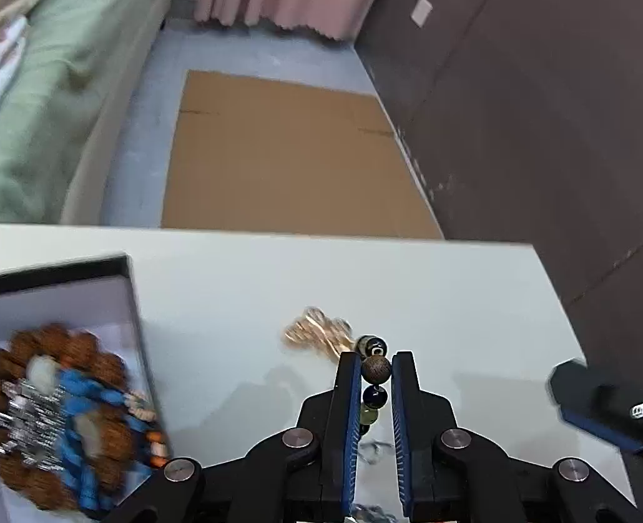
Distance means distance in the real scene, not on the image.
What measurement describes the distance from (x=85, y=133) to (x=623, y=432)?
602mm

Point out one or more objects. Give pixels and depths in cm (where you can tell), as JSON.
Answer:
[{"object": "box", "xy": [40, 286]}, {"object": "bead bracelet", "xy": [375, 380]}, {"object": "white table", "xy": [246, 280], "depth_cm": 22.3}]

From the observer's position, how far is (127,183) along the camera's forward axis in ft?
2.557

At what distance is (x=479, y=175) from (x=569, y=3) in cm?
47.2

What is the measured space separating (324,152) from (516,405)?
35.55 inches

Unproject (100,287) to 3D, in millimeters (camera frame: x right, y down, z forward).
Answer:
(-98, 11, 149)

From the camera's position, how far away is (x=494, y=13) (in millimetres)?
749

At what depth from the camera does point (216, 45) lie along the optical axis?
1.221 meters

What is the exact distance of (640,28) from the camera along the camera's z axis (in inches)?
15.91

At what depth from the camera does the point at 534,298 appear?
28.3cm

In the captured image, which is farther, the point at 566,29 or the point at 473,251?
the point at 566,29

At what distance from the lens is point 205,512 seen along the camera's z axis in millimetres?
66

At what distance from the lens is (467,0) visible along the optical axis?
32.90 inches

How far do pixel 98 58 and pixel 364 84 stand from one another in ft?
3.579

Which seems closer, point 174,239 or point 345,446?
point 345,446

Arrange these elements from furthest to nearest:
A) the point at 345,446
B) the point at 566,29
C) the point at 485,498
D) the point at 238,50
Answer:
the point at 238,50
the point at 566,29
the point at 345,446
the point at 485,498

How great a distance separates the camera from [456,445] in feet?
0.244

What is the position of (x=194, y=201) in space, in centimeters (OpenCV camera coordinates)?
(-28.0, -12.9, 80.5)
